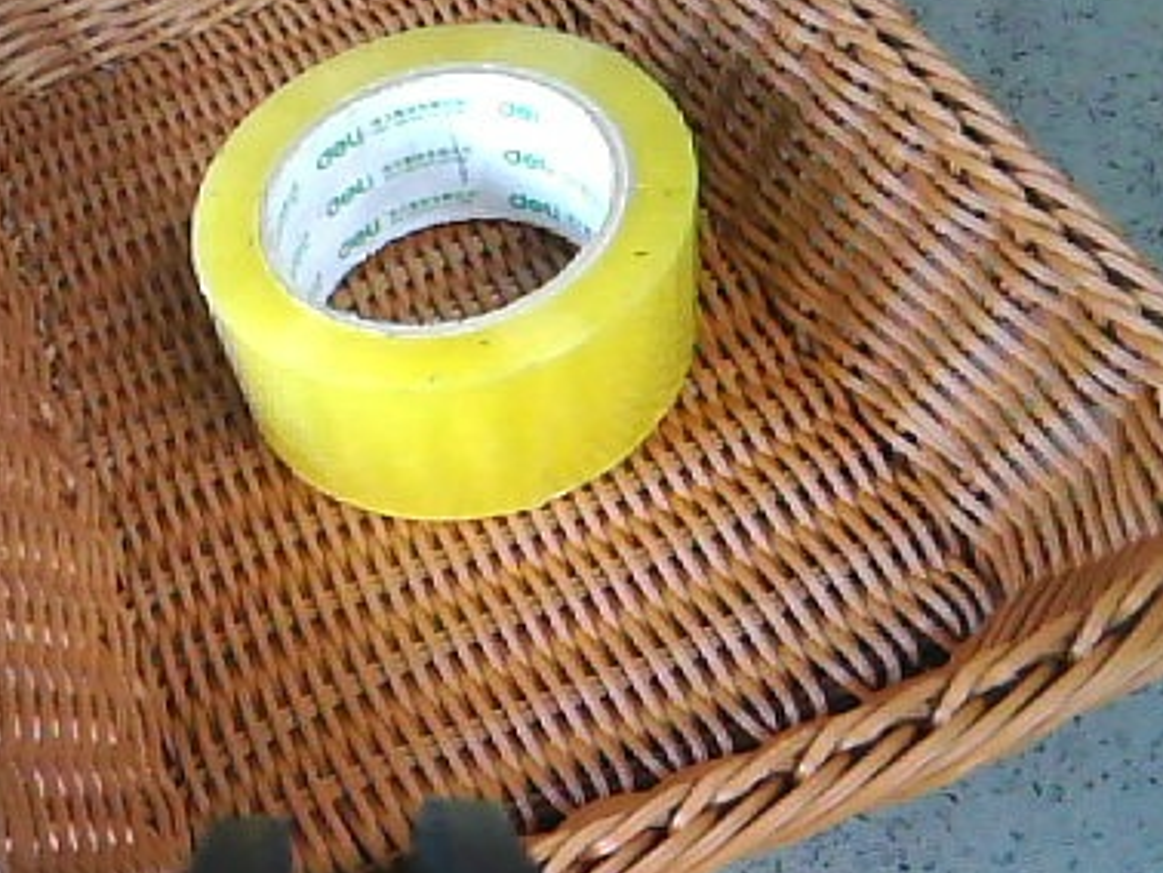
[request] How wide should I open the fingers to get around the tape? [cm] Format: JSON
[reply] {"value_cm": 10.6}
